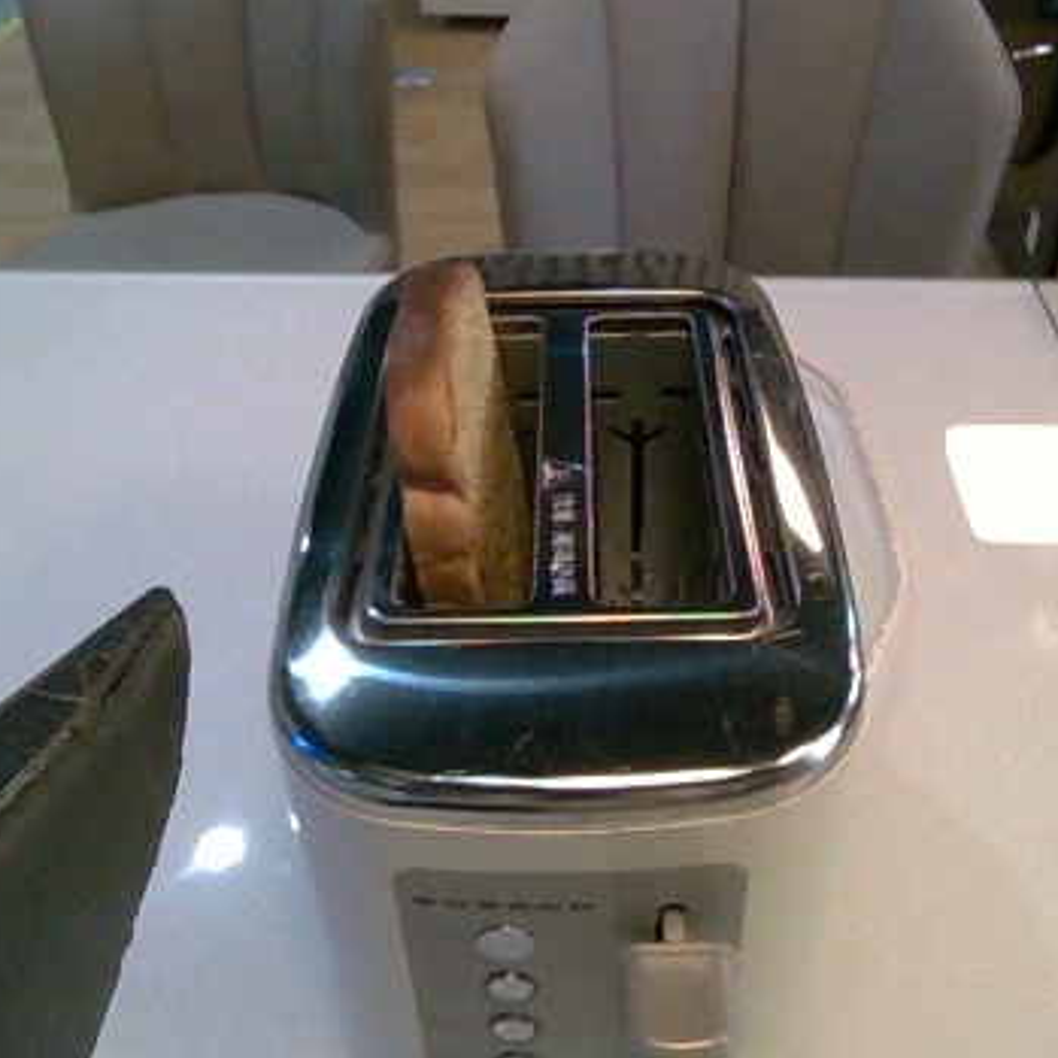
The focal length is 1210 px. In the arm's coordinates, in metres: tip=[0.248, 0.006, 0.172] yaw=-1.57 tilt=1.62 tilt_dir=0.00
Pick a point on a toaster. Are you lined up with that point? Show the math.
Toaster: at (568, 662)
Spot straight below the gripper: below the picture
Offset right in the picture ≈ -0.015 m
Offset up in the picture ≈ 0.151 m
Picture right, in the arm's axes = (cos(yaw), sin(yaw)) = (cos(-1.57), sin(-1.57)) = (0.001, -1.000)
Picture up, in the arm's axes = (-sin(yaw), cos(yaw)) = (1.000, 0.001)
Move = offset right × picture right + offset up × picture up = -0.015 × (0.001, -1.000) + 0.151 × (1.000, 0.001) = (0.151, 0.015) m
New position = tip + move = (0.248, 0.006) + (0.151, 0.015) = (0.399, 0.021) m
Length of the move = √(0.151² + 0.015²) = 0.152 m
Lined up (within 0.02 m)? 0.152 ≥ 0.02, so no
